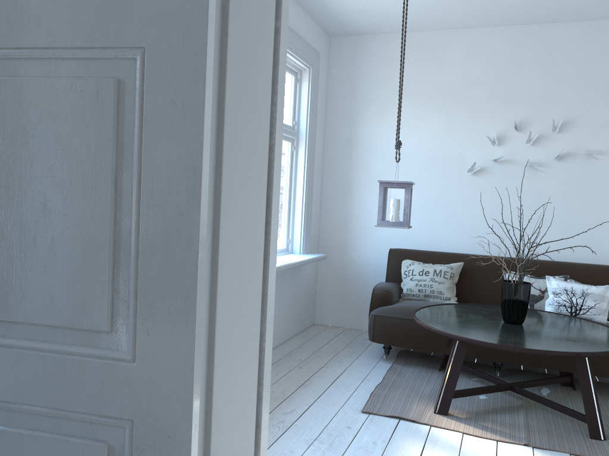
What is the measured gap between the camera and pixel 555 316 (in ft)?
12.2

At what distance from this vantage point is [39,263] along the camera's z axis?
106cm

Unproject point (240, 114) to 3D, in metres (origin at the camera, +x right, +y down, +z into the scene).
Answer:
(-0.13, -0.26, 1.10)

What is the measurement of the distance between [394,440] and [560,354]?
0.98m

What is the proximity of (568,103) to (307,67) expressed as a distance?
220 centimetres

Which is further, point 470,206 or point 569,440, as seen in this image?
point 470,206

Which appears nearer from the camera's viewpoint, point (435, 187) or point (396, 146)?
point (396, 146)

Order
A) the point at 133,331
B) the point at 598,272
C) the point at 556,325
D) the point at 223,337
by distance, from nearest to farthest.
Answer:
the point at 133,331 < the point at 223,337 < the point at 556,325 < the point at 598,272

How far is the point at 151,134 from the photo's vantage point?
992 mm

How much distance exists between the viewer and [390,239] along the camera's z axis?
16.3 ft

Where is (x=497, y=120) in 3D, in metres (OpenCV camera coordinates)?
(1.68, -1.02, 4.58)

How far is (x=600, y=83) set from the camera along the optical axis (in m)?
4.30

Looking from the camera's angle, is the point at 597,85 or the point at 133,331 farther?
the point at 597,85

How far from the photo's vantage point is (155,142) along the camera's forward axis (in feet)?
3.25

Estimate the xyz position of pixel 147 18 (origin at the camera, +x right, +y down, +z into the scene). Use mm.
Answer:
(-292, -408, 980)

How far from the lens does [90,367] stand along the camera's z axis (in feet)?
3.43

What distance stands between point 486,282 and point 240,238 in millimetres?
3678

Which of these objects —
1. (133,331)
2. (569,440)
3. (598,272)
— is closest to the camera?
(133,331)

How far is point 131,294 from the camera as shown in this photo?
102 centimetres

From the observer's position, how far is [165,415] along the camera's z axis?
1019 mm

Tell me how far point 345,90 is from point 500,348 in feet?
10.00

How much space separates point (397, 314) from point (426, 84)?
7.08 ft

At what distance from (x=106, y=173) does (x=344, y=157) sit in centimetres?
419
